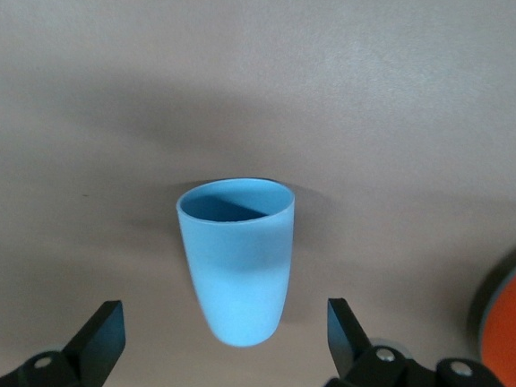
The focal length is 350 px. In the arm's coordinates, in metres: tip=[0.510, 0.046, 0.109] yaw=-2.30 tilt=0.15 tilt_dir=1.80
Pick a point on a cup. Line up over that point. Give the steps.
Cup: pixel (239, 269)
Going straight down, the gripper lands at: (238, 257)
Gap right in the image ~ 0.000 m
Gap up in the image ~ -0.008 m
Image right, in the arm's axes = (cos(yaw), sin(yaw)) = (cos(-2.30), sin(-2.30)) = (-0.666, -0.746)
Image up, in the arm's axes = (-sin(yaw), cos(yaw)) = (0.746, -0.666)
Move = gap right * image right + gap up * image up = 0.000 * (-0.666, -0.746) + (-0.008) * (0.746, -0.666) = (-0.006, 0.005) m
Goal = tip + move = (0.510, 0.046) + (-0.006, 0.005) = (0.504, 0.051) m
Distance to move = sqrt((-0.006)**2 + 0.005**2) = 0.008 m
Lined up to begin with (within 0.02 m)? 0.008 < 0.02, so yes
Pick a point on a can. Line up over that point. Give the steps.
Can: pixel (510, 329)
Going straight down, the gripper lands at: (238, 257)
Gap right in the image ~ 0.188 m
Gap up in the image ~ -0.063 m
Image right, in the arm's axes = (cos(yaw), sin(yaw)) = (cos(-2.30), sin(-2.30)) = (-0.666, -0.746)
Image up, in the arm's axes = (-sin(yaw), cos(yaw)) = (0.746, -0.666)
Move = gap right * image right + gap up * image up = 0.188 * (-0.666, -0.746) + (-0.063) * (0.746, -0.666) = (-0.172, -0.098) m
Goal = tip + move = (0.510, 0.046) + (-0.172, -0.098) = (0.338, -0.052) m
Distance to move = sqrt((-0.172)**2 + (-0.098)**2) = 0.198 m
Lined up to begin with (within 0.02 m)? 0.198 >= 0.02, so no
